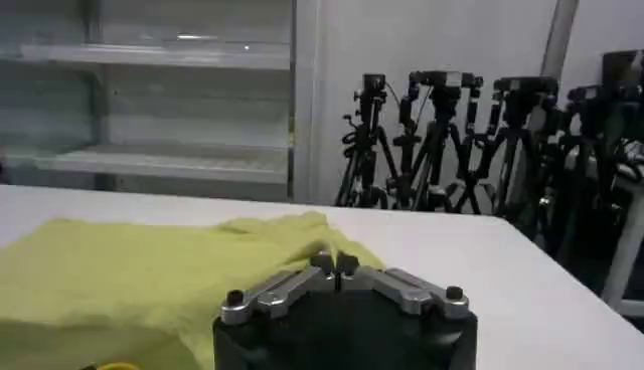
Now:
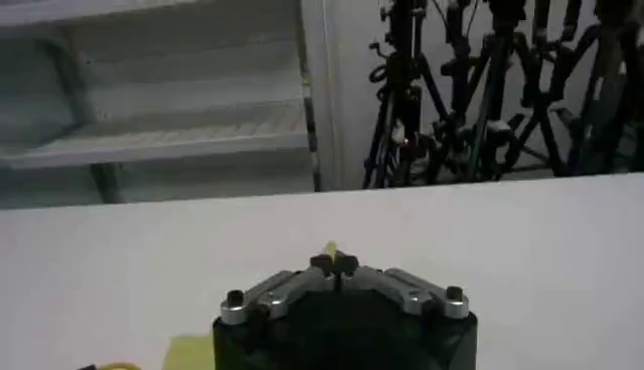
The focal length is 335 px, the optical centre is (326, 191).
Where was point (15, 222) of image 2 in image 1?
[76, 197]
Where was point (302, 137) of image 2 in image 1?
[283, 176]
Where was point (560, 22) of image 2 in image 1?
[486, 121]
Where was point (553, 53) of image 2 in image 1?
[481, 142]
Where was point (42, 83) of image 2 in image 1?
[74, 104]
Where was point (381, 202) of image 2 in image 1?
[324, 213]
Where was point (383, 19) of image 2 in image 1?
[355, 99]
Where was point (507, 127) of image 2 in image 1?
[443, 192]
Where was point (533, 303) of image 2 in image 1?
[386, 259]
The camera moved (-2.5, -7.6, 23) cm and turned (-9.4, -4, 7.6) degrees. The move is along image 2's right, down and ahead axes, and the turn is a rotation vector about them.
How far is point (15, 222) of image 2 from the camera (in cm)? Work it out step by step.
Match in image 1: (76, 197)
Lens distortion: small
Without the rotation = (76, 197) rotated by (9.4, 4, -7.6) degrees = (109, 173)
Shift in x = 109 - 15 = 94 px
Pixels from centre = 109 - 326 = -217 px
Depth = (focal length * move right - pixels from centre * move ahead) / shift = (335 * (-2.5) - (-217) * 23) / 94 = (-837.5 - (-4991)) / 94 = 4153.5 / 94 = 44.2 cm
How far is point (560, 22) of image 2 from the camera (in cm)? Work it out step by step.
Match in image 1: (486, 121)
Lens distortion: small
Without the rotation = (486, 121) rotated by (9.4, 4, -7.6) degrees = (510, 33)
Shift in x = 510 - 560 = -50 px
Pixels from centre = 510 - 326 = 184 px
Depth = (focal length * move right - pixels from centre * move ahead) / shift = (335 * (-2.5) - 184 * 23) / (-50) = (-837.5 - 4232) / (-50) = -5069.5 / (-50) = 101.4 cm
